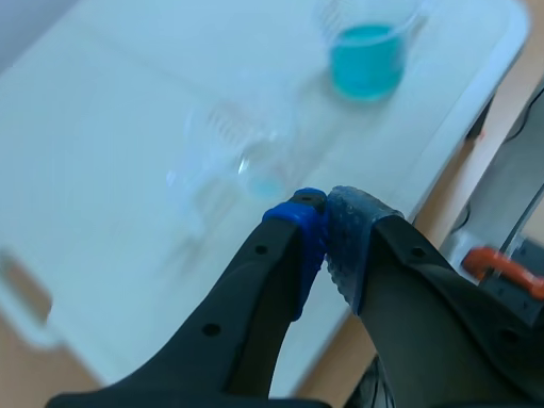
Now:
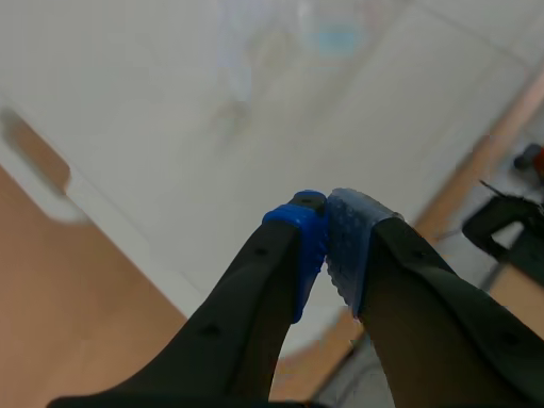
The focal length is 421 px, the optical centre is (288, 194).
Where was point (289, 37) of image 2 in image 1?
[229, 190]
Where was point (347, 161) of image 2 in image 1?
hidden
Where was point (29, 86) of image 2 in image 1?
[24, 233]
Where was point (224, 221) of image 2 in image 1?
hidden
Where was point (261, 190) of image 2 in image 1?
hidden
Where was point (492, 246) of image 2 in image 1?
hidden
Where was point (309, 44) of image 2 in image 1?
[244, 194]
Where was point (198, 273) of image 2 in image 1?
out of view
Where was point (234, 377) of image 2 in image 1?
on the gripper
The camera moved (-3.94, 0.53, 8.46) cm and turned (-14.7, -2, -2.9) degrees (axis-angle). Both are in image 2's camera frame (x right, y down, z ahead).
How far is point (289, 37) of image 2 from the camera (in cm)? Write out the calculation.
Match in image 1: (229, 190)
Lens distortion: small
With the camera's turn undone = (229, 190) rotated by (14.7, 2, 2.9) degrees = (245, 77)
Disparity in x = 245 - 289 = -44 px
Pixels from centre = 245 - 288 = -43 px
Depth = (focal length · move right - pixels from centre · move ahead) / disparity = (421 · (-3.94) - (-43) · 8.46) / (-44) = (-1658.74 - (-363.78)) / (-44) = -1294.96 / (-44) = 29.4 cm
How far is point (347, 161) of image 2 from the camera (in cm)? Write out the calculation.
Match in image 1: hidden, so can't triangulate
Depth ≈ 27.5 cm
